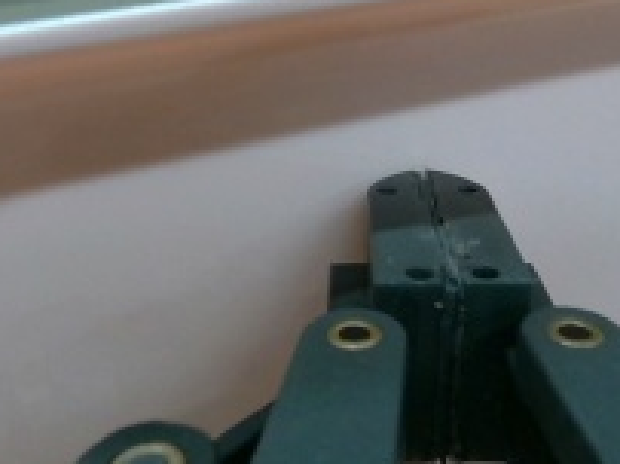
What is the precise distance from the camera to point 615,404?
0.06 m

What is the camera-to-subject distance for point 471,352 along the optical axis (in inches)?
3.27

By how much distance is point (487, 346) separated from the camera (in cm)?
8.3

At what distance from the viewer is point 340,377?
0.07 metres

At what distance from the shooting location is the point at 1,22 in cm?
129.1

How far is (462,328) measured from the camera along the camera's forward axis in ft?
0.27

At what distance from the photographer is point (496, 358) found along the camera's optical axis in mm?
83

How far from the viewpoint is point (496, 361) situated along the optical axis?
0.08 metres

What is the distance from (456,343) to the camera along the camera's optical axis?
8.3 cm

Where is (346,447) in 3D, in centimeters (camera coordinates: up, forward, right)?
(-1.8, 5.8, 0.3)
